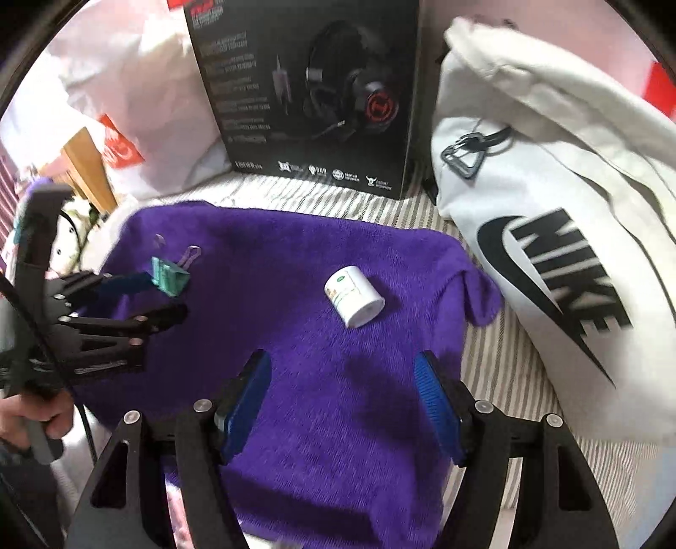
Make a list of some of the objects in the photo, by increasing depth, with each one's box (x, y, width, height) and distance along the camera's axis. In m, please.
purple towel: [82, 203, 420, 346]; 0.138 m
white cylindrical container: [324, 266, 61, 62]; 0.161 m

